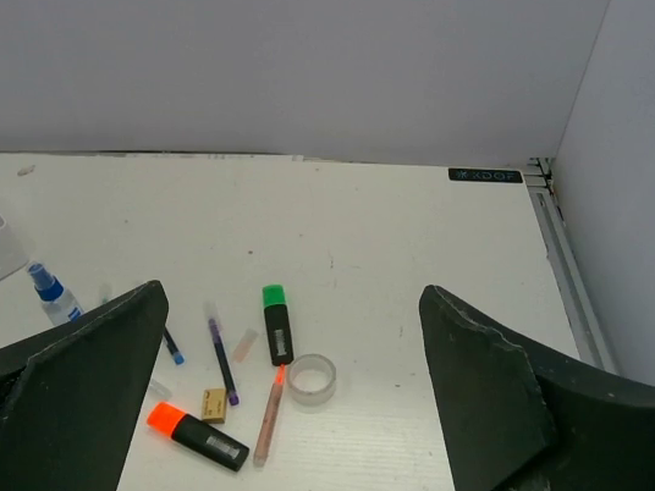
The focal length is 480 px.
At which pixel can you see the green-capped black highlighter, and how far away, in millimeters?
(276, 327), 536 millimeters

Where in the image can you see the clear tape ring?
(313, 380)

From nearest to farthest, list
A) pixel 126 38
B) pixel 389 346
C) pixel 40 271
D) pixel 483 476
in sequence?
pixel 483 476 → pixel 40 271 → pixel 389 346 → pixel 126 38

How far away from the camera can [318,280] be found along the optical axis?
602 millimetres

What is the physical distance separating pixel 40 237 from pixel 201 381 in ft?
1.215

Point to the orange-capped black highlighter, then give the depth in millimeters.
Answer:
(196, 429), 449 millimeters

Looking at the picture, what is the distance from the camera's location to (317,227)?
673 mm

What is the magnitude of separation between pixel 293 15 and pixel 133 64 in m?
0.276

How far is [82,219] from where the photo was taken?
708 millimetres

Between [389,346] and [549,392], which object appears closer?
[549,392]

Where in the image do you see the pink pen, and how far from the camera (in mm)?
(269, 413), 469 mm

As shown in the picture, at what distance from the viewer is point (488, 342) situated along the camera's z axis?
0.324ft

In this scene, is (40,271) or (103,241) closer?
(40,271)

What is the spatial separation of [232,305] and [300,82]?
14.72 inches

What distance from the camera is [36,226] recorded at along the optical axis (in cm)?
69.8

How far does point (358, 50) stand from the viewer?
27.47 inches

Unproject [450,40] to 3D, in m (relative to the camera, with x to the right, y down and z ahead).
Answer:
(0.172, -0.288, 0.674)

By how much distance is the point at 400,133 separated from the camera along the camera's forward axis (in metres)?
0.786

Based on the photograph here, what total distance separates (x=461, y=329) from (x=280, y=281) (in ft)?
1.640

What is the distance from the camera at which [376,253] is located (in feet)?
2.078

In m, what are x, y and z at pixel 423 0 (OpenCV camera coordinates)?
(0.128, -0.328, 0.640)
